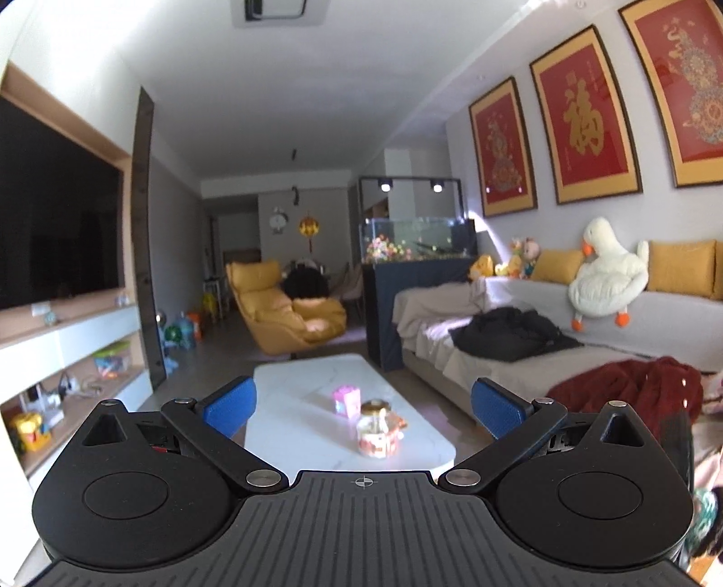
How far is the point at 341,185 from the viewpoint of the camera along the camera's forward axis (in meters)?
6.065

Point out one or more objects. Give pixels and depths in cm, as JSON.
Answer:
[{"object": "red garment", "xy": [628, 388], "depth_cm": 80.0}]

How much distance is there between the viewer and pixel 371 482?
61 mm

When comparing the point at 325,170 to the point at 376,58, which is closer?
the point at 376,58

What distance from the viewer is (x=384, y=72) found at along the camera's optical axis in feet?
8.293

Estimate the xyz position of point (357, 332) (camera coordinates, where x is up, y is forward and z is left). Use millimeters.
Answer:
(-409, 4167, 62)

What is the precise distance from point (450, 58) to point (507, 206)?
1345mm

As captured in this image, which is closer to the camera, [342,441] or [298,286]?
[342,441]

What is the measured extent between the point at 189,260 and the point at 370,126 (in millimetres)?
3215

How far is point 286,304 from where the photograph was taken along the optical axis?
9.388 feet

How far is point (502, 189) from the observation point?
2472mm

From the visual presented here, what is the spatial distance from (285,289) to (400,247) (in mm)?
1779

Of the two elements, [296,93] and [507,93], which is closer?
[507,93]

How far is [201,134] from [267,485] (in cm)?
445.8

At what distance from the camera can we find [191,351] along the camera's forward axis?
3.733m

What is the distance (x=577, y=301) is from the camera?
1.517m

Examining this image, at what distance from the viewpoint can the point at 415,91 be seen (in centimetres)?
291.3

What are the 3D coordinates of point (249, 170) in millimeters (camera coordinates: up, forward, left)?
(2252, 5375, 1967)
